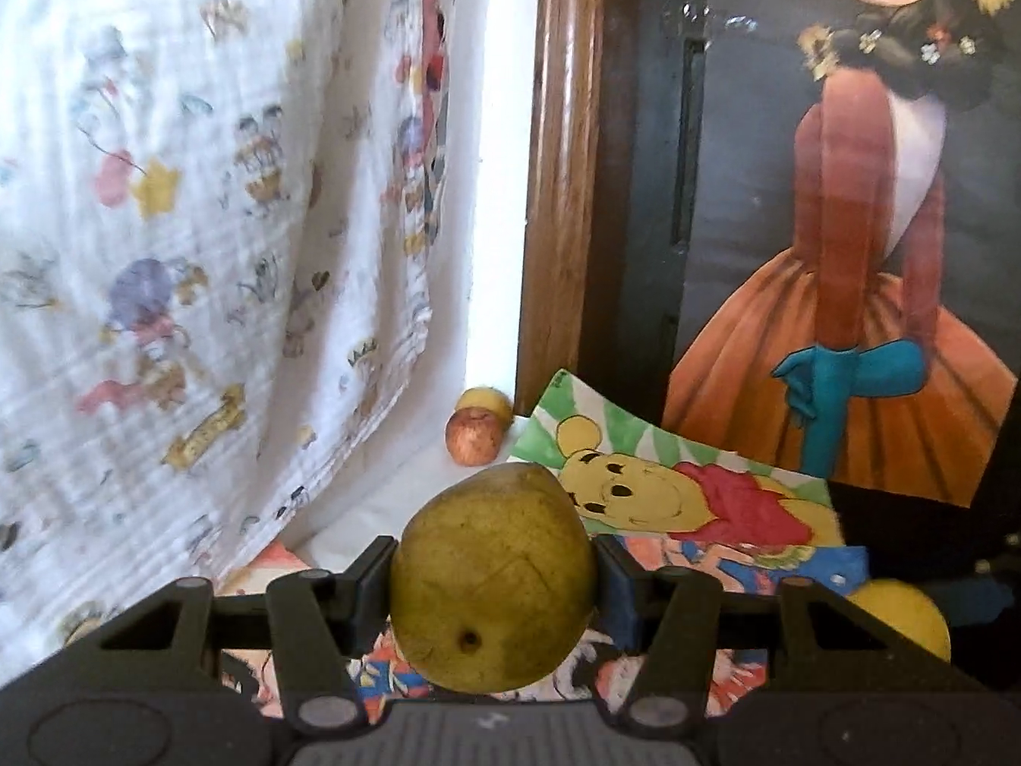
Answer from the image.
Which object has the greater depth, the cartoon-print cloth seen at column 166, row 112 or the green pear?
The cartoon-print cloth.

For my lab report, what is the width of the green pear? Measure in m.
0.051 m.

